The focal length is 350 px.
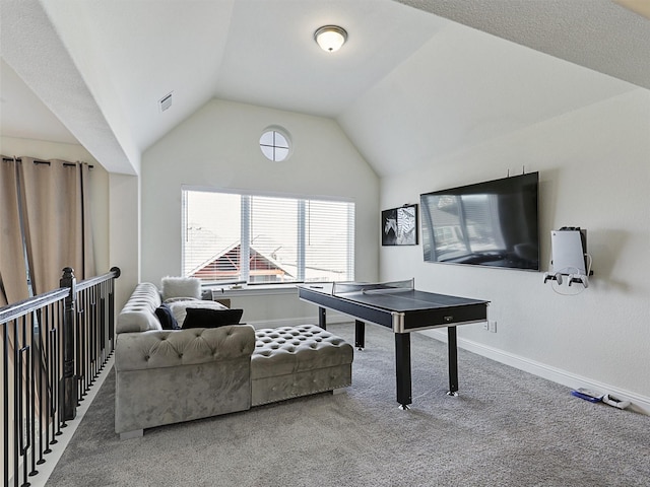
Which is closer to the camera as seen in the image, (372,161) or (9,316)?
(9,316)

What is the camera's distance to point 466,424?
2.48 m

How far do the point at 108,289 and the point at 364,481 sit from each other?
342 cm

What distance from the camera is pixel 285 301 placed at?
5309mm

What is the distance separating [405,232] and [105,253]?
408cm

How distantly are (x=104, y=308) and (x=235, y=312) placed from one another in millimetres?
2010

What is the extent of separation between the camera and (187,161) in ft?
15.7

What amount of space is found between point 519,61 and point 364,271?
3.72 m

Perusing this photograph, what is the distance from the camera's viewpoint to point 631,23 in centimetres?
141

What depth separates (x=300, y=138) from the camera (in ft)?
17.9

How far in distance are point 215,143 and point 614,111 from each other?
4454mm

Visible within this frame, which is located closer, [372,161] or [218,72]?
[218,72]

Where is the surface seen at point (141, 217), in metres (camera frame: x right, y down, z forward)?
(-2.38, -0.34, 4.55)

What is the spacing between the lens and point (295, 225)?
5543mm

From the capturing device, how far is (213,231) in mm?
5020

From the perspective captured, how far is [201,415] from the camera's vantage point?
7.97 ft

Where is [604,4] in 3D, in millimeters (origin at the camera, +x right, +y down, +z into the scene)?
(1042, -890, 1308)

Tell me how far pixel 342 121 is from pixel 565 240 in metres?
3.65

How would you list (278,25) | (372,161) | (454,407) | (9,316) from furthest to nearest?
(372,161) → (278,25) → (454,407) → (9,316)

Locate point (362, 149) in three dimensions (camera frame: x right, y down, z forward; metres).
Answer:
(0.61, -1.55, 5.80)

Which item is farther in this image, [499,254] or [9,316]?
[499,254]

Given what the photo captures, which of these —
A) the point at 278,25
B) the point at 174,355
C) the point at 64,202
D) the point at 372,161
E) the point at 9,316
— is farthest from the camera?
the point at 372,161

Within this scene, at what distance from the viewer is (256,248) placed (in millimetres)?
5285
